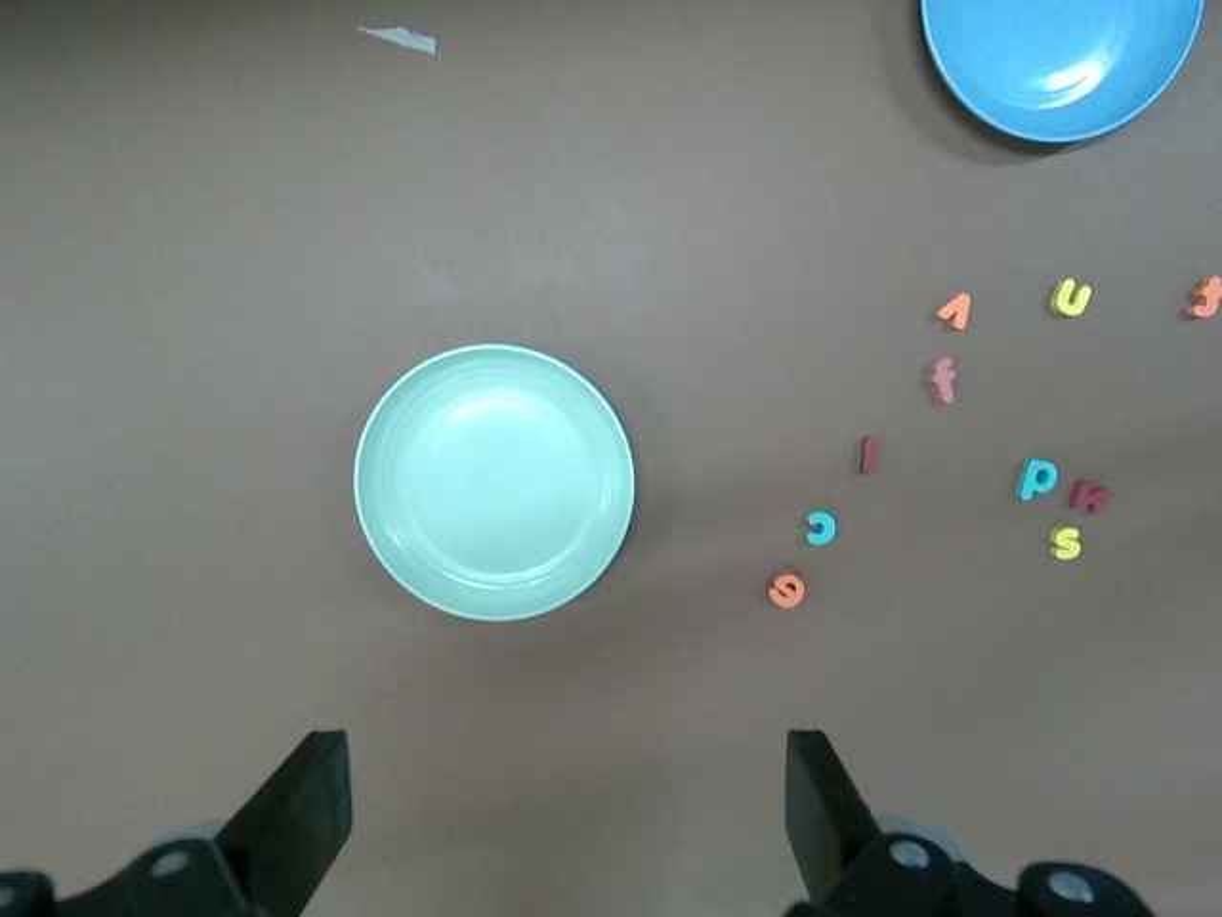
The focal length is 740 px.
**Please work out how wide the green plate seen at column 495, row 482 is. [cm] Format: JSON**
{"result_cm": 19.7}

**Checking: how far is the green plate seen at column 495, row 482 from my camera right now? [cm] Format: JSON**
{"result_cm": 54.1}

